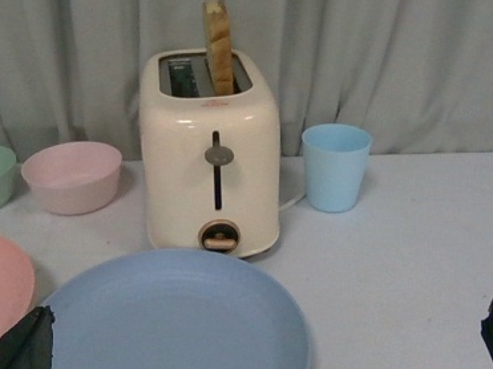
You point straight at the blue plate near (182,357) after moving 3 cm to the left and 26 cm down.
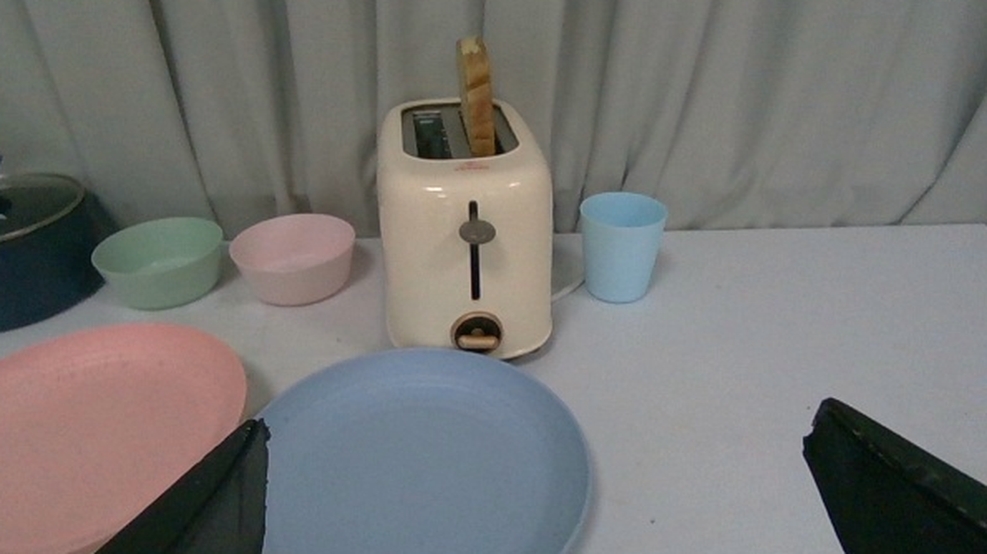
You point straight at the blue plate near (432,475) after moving 3 cm to the left and 26 cm down.
